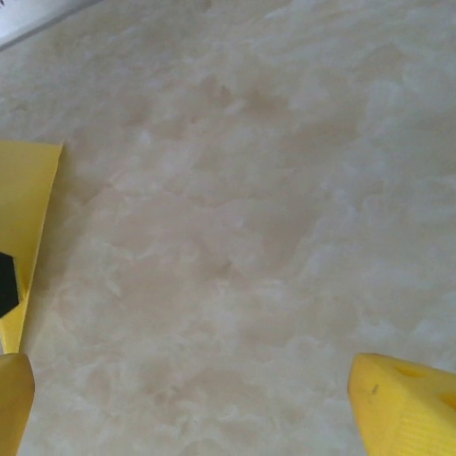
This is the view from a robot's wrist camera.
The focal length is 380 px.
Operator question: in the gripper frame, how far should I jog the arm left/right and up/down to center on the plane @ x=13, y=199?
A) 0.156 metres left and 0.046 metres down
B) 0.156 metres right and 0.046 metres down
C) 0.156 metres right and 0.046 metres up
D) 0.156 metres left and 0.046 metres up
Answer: A)
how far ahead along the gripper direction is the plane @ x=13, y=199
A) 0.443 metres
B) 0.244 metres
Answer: B)
